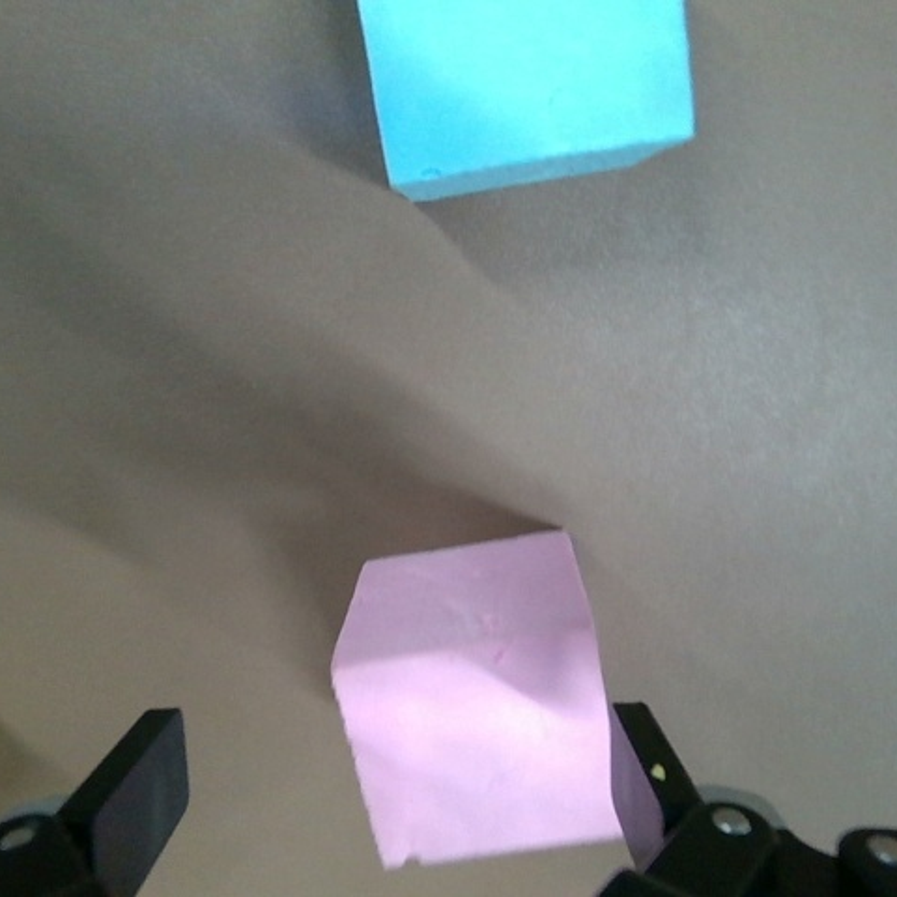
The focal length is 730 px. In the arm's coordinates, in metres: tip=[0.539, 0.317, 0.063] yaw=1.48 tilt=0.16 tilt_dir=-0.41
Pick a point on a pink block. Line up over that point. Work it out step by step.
Pink block: pixel (471, 692)
Going straight down, the gripper lands at: (403, 694)
Error right in the image ≈ 0.016 m
Error up in the image ≈ 0.000 m
Image right, in the arm's axes = (cos(yaw), sin(yaw)) = (cos(1.48), sin(1.48)) = (0.091, 0.996)
Image up, in the arm's axes = (-sin(yaw), cos(yaw)) = (-0.996, 0.091)
Move = error right × image right + error up × image up = 0.016 × (0.091, 0.996) + 0.000 × (-0.996, 0.091) = (0.001, 0.016) m
New position = tip + move = (0.539, 0.317) + (0.001, 0.016) = (0.540, 0.333) m
Distance to move = √(0.001² + 0.016²) = 0.016 m
Already lined up (within 0.02 m)? 0.016 < 0.02, so yes
